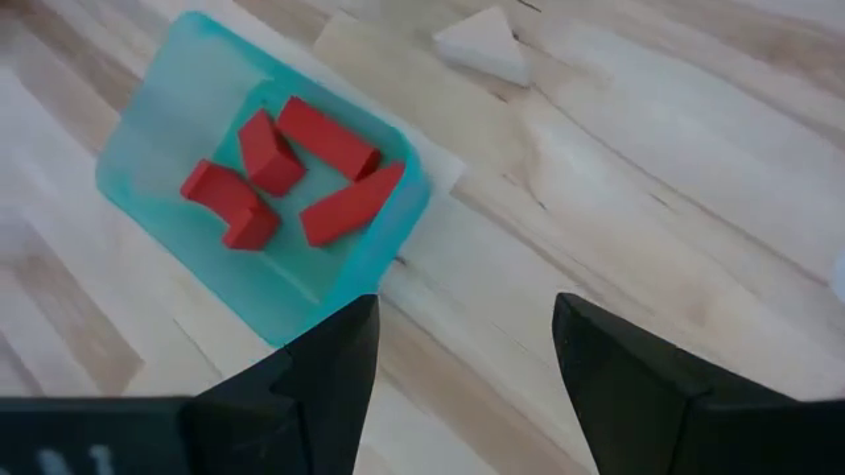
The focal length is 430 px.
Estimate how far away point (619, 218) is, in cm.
23.5
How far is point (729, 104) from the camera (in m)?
0.223
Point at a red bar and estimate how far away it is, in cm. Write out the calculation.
Position in the image: (306, 126)
Endpoints: (317, 156), (339, 124)
Apparent size = sqrt((339 - 317)^2 + (156 - 124)^2) = 39 px
True size ≈ 2.5 cm
Distance from the camera = focal length * true size / apparent size = 430 * 2.5 / 39 = 27.6 cm
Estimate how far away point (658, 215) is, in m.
0.229
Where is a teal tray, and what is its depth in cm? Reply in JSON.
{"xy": [215, 78], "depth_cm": 29.3}
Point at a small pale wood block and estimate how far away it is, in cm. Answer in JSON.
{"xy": [477, 44], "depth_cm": 26.9}
